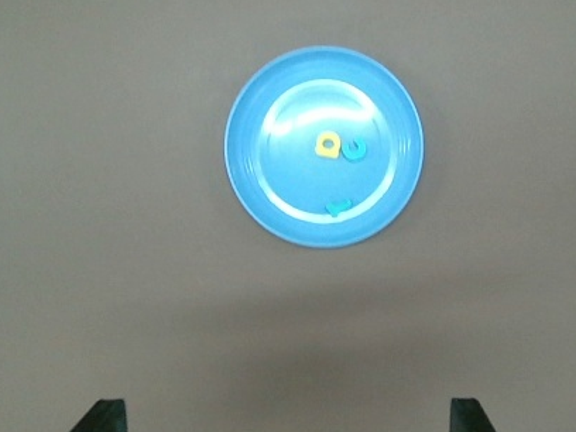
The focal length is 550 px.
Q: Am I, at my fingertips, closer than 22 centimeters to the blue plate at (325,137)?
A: Nope.
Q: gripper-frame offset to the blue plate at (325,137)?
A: 1.0 centimeters right / 9.5 centimeters up / 40.3 centimeters forward.
